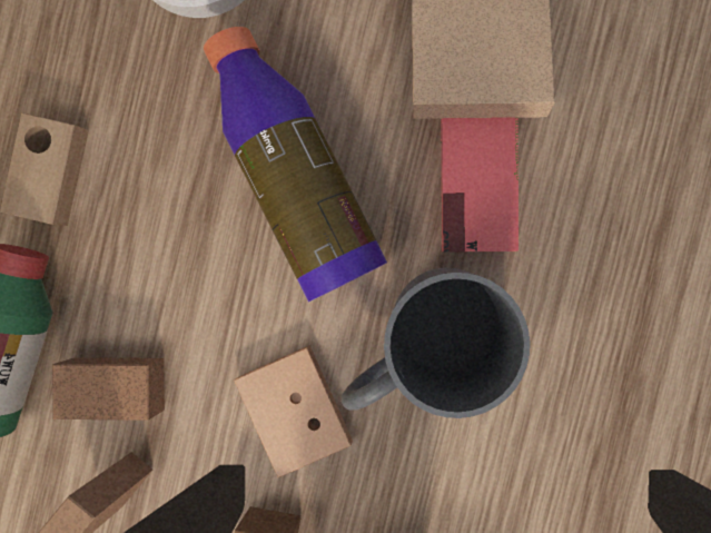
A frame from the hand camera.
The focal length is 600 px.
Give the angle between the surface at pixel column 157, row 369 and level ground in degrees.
90
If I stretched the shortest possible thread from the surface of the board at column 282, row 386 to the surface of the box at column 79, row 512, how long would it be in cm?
7.6
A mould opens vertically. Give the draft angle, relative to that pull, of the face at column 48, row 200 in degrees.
90
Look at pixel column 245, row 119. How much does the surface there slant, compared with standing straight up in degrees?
73
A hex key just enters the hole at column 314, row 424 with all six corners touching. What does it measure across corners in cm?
0.8
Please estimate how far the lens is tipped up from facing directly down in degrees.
6
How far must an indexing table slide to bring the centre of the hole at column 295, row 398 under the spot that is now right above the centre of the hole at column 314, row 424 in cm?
2.0
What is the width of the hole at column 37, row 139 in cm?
1.7
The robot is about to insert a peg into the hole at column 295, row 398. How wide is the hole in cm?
0.8
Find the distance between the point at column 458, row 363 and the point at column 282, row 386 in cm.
11.4
